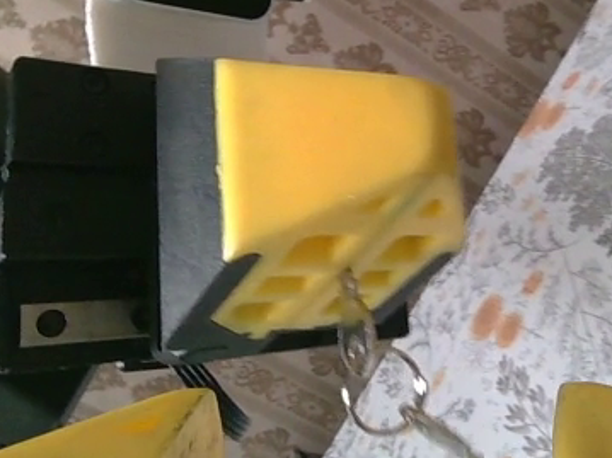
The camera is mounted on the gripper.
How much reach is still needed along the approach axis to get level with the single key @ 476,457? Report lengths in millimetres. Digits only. 247
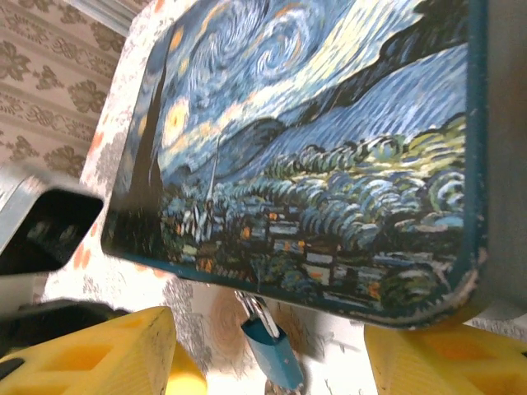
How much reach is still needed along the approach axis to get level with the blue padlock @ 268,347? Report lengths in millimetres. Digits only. 18
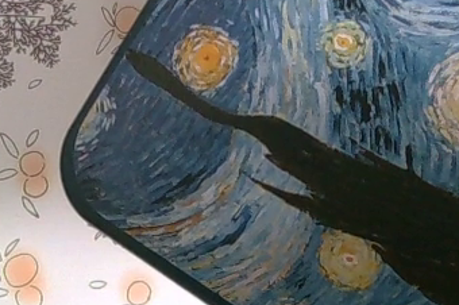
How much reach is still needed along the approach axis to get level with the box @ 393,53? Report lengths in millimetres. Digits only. 25
